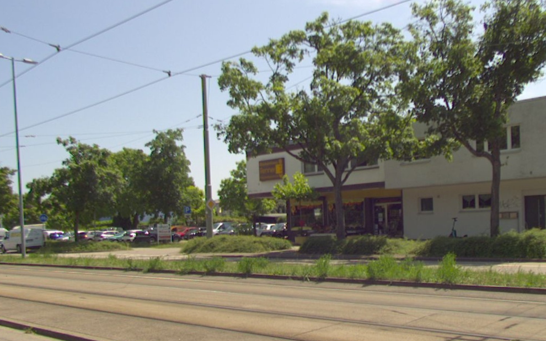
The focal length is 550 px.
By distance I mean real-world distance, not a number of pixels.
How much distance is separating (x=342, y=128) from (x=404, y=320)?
2065 centimetres

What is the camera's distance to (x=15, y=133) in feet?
95.0

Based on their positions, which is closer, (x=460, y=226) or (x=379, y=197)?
(x=460, y=226)

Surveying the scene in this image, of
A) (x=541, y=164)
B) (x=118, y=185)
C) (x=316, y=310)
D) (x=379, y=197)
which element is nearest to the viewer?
(x=316, y=310)

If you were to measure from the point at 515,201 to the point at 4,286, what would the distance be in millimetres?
24450

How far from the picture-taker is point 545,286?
9.94m

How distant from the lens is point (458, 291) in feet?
35.4

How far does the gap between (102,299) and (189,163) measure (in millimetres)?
35524

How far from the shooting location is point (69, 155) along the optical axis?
4876 centimetres

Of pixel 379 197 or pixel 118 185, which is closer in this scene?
pixel 379 197

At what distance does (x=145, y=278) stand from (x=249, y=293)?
6228mm

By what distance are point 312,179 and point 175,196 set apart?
16204 millimetres

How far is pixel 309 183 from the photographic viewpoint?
36.7 meters

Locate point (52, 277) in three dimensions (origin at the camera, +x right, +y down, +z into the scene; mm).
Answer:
(-7751, 3677, 19573)

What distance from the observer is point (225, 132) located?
92.0ft

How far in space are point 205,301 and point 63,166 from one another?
4074cm

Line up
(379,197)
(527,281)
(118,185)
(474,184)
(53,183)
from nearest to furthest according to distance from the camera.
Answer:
(527,281) → (474,184) → (379,197) → (118,185) → (53,183)

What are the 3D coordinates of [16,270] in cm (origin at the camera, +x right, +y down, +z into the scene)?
(-1114, 428, 2426)

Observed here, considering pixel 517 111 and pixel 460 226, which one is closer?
pixel 517 111

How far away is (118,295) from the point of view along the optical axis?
13.1m

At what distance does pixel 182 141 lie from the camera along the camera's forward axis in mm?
48726

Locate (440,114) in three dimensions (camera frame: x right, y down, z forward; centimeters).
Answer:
(640, -206, 2100)

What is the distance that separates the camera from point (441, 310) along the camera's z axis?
28.3ft
